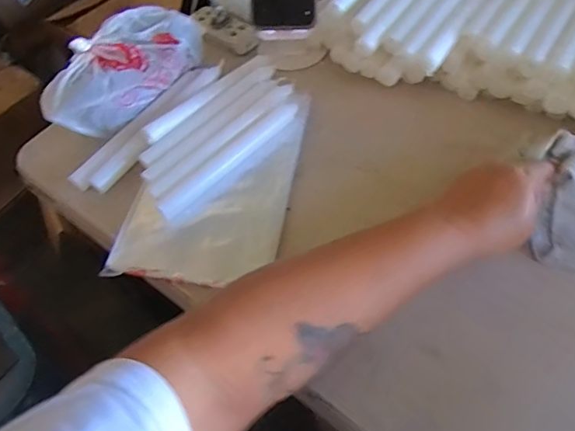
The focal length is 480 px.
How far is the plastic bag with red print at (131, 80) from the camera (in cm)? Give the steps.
Endpoints: (50, 123), (183, 14)
Real span ≈ 20.3 cm
Span in pixels = √((183 − 50)² + (123 − 14)²) = 172 px
Distance = focal length × real span / span in pixels = 480 × 20.3 / 172 = 56.7 cm
